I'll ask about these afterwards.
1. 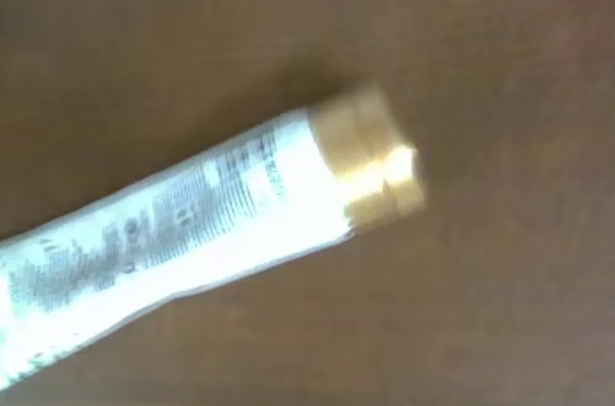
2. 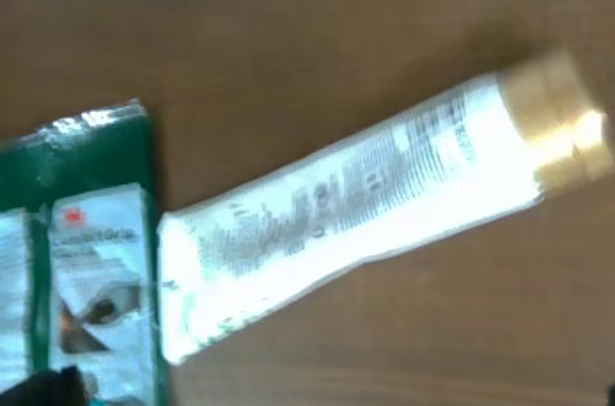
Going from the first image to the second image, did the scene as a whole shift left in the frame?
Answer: no
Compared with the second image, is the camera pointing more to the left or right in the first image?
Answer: right
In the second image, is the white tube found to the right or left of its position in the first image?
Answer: right
